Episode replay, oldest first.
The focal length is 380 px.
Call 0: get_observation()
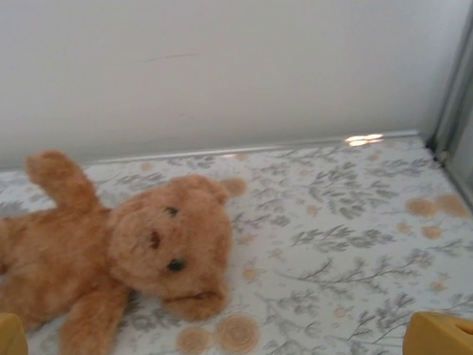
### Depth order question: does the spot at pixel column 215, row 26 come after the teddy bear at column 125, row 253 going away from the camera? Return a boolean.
true

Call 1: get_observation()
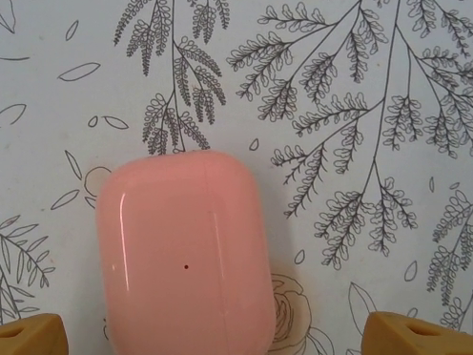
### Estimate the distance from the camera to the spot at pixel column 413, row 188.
approximately 12.7 centimetres

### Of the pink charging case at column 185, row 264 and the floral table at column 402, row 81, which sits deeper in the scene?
the floral table

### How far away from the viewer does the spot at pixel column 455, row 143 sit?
approximately 13.1 centimetres

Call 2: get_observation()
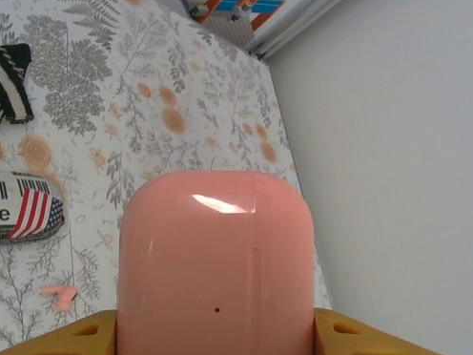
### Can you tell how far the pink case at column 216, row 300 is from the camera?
approximately 7.6 centimetres

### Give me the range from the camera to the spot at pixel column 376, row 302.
approximately 62.0 centimetres

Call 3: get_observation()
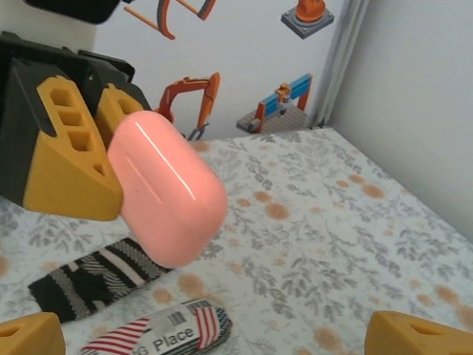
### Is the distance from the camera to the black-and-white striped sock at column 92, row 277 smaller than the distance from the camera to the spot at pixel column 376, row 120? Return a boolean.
true

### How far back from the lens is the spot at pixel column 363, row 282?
approximately 51.1 centimetres

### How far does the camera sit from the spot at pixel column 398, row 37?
approximately 77.6 centimetres

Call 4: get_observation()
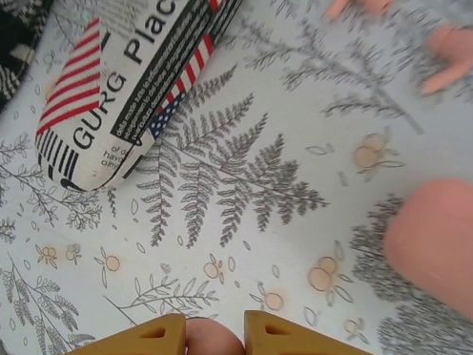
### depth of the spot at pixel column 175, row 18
approximately 16.9 centimetres

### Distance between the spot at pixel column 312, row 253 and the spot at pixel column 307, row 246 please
approximately 0.4 centimetres

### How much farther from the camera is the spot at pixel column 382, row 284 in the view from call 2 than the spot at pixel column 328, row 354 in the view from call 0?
30.1 centimetres

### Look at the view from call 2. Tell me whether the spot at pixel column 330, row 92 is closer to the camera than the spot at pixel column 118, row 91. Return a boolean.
false

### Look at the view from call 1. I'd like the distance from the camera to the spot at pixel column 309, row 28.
approximately 12.9 centimetres

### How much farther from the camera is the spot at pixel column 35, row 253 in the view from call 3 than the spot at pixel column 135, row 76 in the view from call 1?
34.4 centimetres

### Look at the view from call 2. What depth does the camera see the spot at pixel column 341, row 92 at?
approximately 74.5 centimetres

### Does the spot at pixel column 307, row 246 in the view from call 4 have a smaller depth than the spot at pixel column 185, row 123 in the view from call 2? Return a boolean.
true

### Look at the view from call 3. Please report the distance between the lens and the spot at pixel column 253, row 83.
approximately 82.3 centimetres

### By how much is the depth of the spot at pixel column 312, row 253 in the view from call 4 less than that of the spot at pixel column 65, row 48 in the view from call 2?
25.8 centimetres

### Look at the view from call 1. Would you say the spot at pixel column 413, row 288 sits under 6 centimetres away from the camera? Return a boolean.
false

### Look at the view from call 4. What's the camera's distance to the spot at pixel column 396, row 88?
approximately 17.7 centimetres

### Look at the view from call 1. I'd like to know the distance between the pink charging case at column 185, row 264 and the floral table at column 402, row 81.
approximately 9.6 centimetres

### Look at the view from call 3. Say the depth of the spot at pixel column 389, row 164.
approximately 82.8 centimetres

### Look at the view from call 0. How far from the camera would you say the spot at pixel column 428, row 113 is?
approximately 57.9 centimetres

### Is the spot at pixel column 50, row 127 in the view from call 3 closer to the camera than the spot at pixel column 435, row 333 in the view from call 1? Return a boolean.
false

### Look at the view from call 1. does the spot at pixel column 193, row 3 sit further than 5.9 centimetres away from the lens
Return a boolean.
true

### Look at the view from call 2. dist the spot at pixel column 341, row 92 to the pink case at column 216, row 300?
approximately 72.5 centimetres

